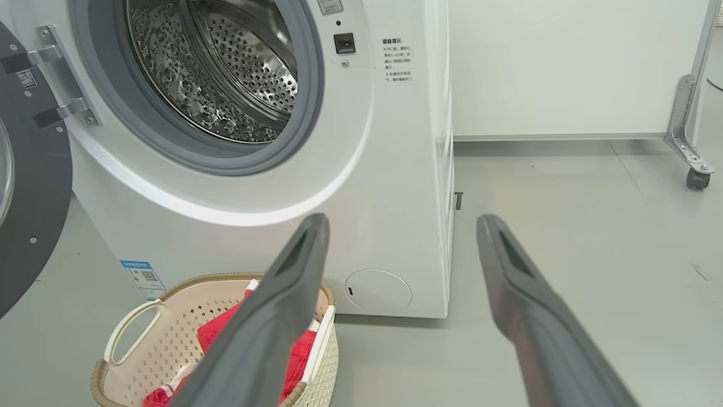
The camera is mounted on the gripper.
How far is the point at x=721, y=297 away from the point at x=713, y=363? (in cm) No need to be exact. 15 centimetres
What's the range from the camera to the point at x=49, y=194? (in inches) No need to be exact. 20 inches
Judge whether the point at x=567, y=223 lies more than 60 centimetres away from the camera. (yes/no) yes
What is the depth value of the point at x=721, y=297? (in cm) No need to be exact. 58 centimetres
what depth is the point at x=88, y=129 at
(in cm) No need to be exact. 57 centimetres
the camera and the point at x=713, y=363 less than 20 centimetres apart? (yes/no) no
